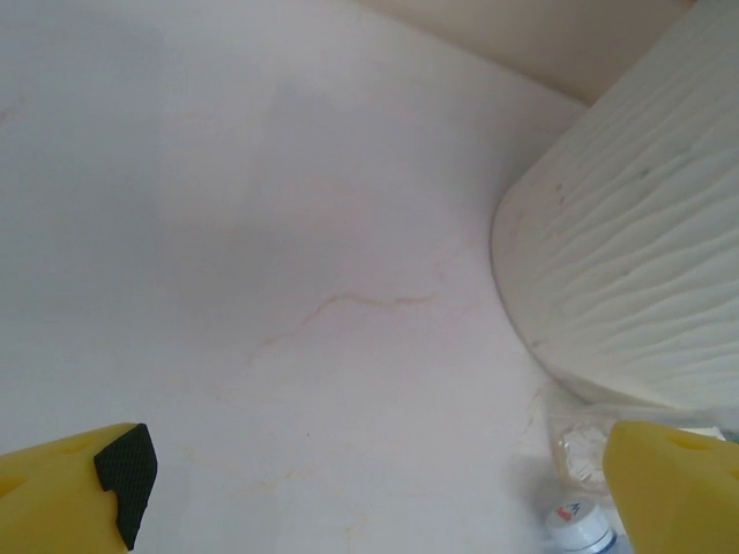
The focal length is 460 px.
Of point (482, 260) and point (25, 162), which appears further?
point (482, 260)

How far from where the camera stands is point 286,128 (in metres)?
0.321

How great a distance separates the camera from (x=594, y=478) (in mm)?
306

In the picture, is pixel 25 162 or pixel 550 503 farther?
pixel 550 503

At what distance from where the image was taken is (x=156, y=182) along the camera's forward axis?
26.6 cm

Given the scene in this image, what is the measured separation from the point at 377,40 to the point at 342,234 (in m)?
0.207

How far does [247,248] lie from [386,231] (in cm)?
9.8

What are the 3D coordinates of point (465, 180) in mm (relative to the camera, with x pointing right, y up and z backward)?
(79, 79, -373)

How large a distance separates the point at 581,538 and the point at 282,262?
0.230 metres

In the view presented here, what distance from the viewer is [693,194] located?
0.214 meters

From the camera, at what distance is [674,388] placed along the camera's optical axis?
0.267 metres

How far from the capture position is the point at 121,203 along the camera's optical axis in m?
0.253

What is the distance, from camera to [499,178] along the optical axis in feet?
1.284

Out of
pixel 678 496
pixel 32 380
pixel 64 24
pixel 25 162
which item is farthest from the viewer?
pixel 64 24

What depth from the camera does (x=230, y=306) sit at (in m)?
0.255

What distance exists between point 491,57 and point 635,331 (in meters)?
0.334

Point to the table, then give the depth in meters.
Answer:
(290, 231), 0.289 meters

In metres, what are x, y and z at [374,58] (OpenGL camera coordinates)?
(0.004, 0.188, -0.390)
